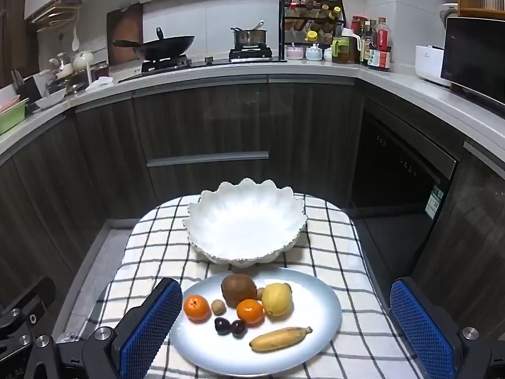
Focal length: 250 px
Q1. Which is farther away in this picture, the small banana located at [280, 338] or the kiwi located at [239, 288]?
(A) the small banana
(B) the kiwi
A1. (B) the kiwi

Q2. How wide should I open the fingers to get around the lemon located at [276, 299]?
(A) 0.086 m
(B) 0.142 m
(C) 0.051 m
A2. (C) 0.051 m

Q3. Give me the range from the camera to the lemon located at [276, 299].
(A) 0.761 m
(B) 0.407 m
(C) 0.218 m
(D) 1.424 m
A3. (B) 0.407 m

